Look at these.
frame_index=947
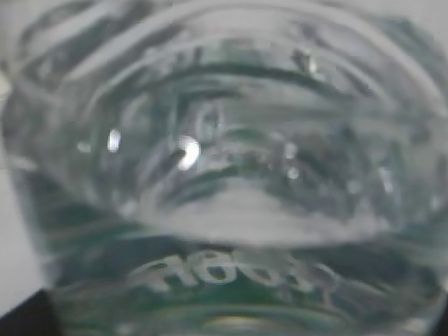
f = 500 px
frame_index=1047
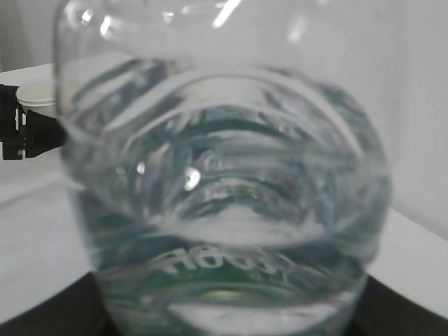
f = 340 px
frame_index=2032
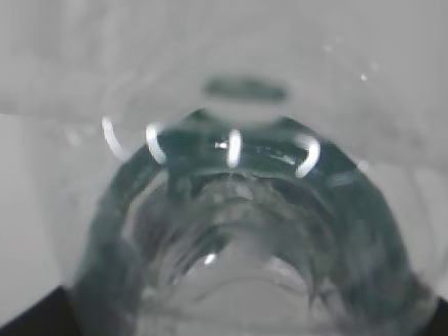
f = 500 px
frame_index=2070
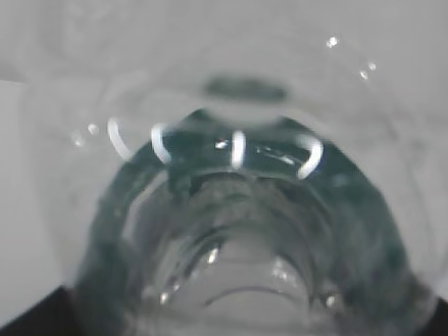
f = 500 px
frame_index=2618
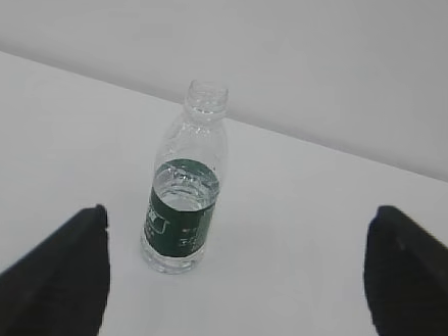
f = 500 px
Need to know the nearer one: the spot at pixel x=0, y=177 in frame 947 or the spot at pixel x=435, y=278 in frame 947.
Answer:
The nearer one is the spot at pixel x=435, y=278 in frame 947.
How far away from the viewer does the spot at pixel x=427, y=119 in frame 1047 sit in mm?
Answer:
Somewhere near 410 millimetres.
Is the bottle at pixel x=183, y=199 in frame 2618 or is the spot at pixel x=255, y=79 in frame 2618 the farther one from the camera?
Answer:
The spot at pixel x=255, y=79 in frame 2618 is further away.
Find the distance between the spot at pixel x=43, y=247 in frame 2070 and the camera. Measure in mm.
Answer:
Approximately 220 millimetres.
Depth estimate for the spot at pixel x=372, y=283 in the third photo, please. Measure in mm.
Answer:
87 millimetres, roughly.
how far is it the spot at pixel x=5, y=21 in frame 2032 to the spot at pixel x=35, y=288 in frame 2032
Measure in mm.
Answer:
217 millimetres
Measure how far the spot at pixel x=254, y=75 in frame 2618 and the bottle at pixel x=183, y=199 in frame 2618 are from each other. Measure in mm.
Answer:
Roughly 277 millimetres.
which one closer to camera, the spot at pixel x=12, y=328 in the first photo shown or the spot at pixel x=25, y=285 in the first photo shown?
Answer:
Looks like the spot at pixel x=12, y=328 in the first photo shown.
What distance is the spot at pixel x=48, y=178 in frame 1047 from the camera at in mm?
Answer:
Close to 485 millimetres.
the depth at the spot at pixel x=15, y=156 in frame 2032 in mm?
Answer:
363 millimetres from the camera.
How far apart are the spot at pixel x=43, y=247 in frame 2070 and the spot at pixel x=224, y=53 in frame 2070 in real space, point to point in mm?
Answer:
approx 184 millimetres
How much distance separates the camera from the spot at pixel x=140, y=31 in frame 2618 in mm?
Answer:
Maybe 614 millimetres.
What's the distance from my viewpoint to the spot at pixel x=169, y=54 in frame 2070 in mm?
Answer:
That's 346 millimetres.
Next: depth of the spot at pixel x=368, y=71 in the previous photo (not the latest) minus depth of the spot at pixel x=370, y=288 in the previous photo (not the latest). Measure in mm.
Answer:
249 millimetres behind.
